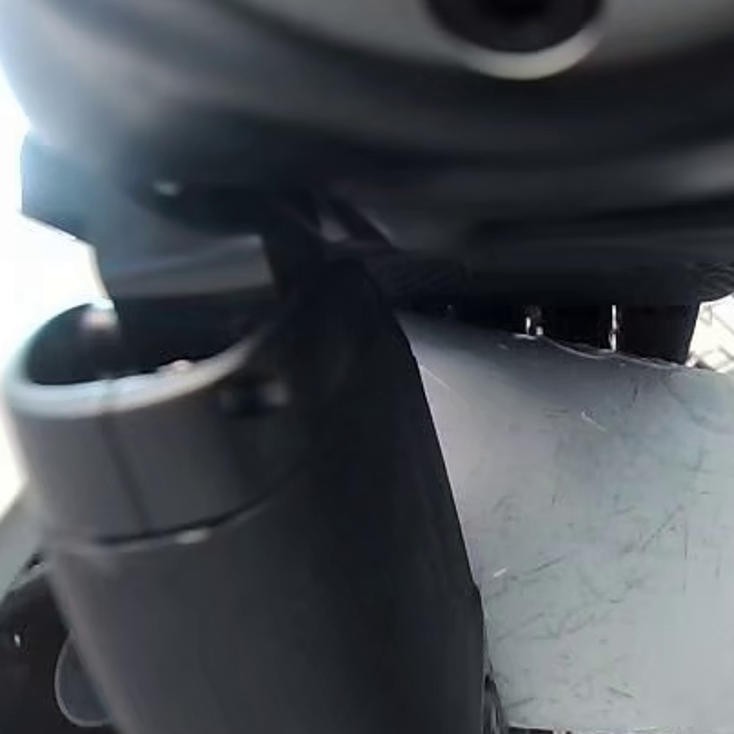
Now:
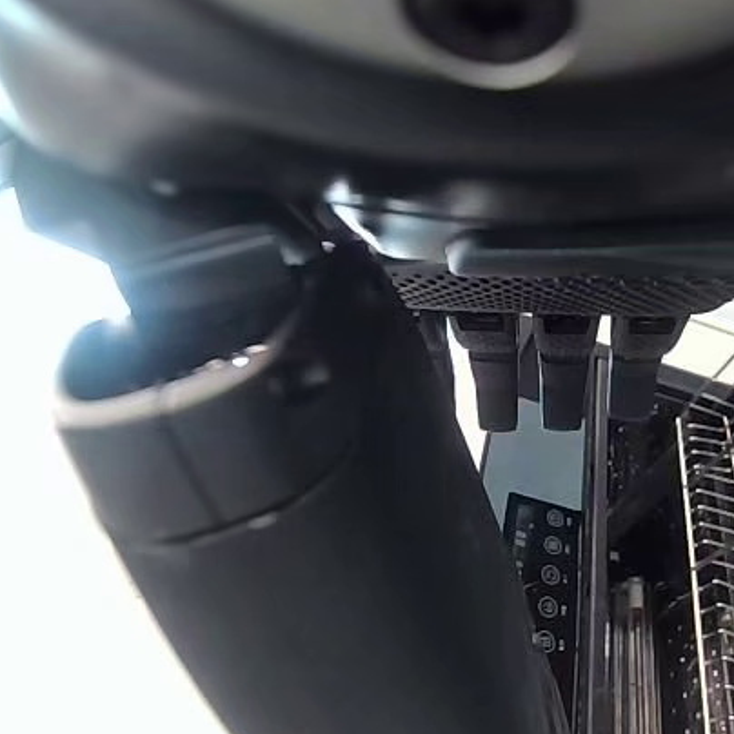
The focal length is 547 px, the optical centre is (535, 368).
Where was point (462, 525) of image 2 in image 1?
on the gripper
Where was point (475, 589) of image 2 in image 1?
on the gripper
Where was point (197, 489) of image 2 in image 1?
on the gripper
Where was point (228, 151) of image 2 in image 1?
on the gripper
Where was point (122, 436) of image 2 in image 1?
moved
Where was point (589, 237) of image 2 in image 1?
on the gripper
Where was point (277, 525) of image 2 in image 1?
on the gripper
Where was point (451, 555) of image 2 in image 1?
on the gripper
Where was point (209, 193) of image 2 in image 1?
on the gripper
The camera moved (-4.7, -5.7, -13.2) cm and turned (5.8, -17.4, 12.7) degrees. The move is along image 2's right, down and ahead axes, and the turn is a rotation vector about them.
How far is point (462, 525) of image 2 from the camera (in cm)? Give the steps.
In image 1: it moves with the camera, so can't triangulate
Depth by eye ≈ 6.8 cm
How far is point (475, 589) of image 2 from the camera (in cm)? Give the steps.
In image 1: it moves with the camera, so can't triangulate
Depth by eye ≈ 6.9 cm
